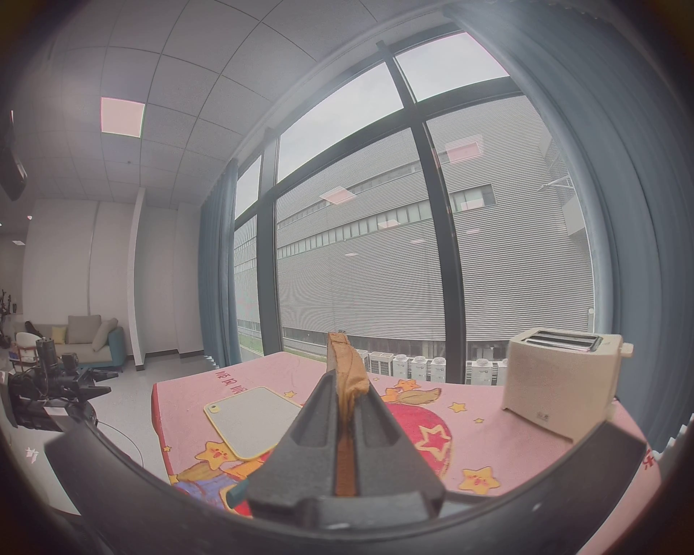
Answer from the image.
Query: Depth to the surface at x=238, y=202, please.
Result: 2.15 meters
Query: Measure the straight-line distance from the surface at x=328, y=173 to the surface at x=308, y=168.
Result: 0.20 meters
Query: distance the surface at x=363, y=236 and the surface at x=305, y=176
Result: 0.76 meters
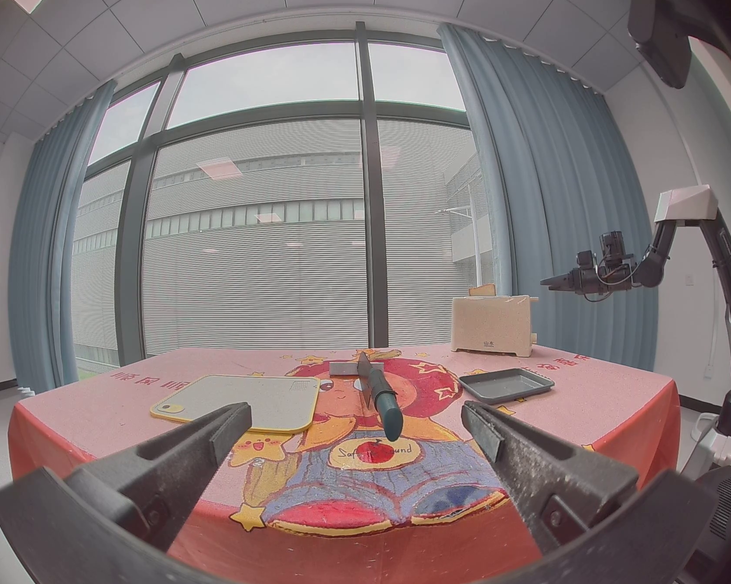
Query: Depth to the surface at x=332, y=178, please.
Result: 1.12 meters
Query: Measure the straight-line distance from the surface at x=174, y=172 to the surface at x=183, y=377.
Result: 1.39 meters
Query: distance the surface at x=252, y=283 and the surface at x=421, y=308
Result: 0.86 meters
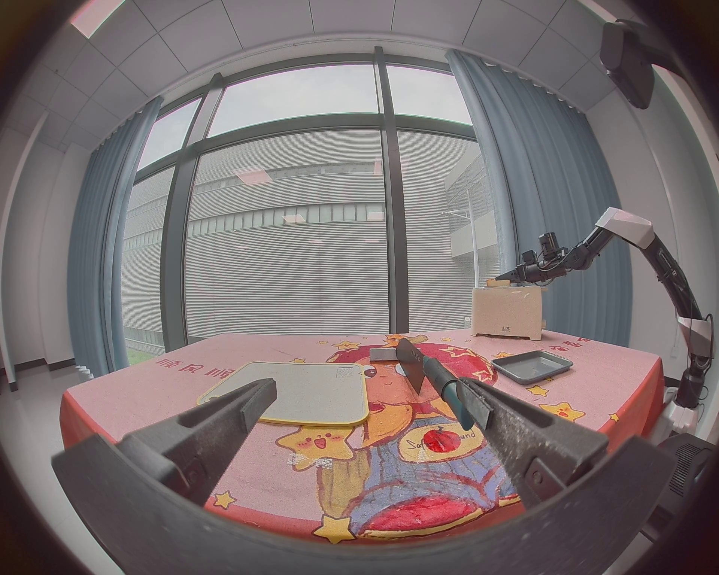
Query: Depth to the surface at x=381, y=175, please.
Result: 1.07 meters
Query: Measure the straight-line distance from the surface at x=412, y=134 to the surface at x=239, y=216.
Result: 1.23 meters
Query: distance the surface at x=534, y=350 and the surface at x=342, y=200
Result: 1.09 meters
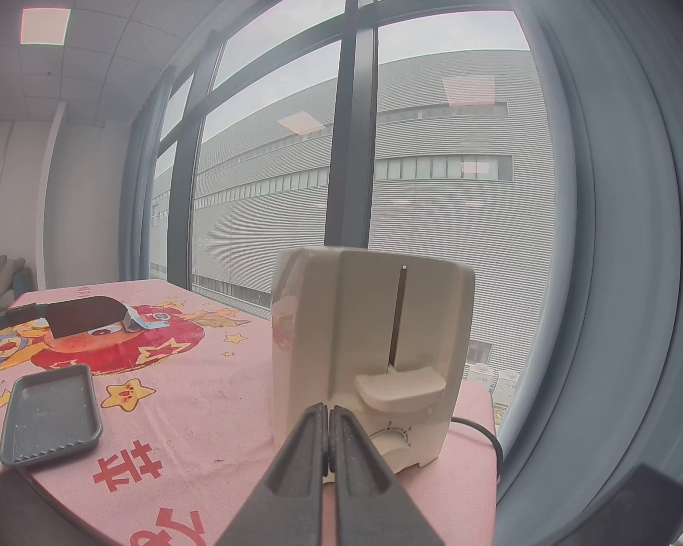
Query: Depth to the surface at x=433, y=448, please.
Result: 0.14 meters
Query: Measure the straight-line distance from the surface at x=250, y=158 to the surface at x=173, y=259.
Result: 0.98 meters
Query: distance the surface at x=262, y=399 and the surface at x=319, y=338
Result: 0.16 meters
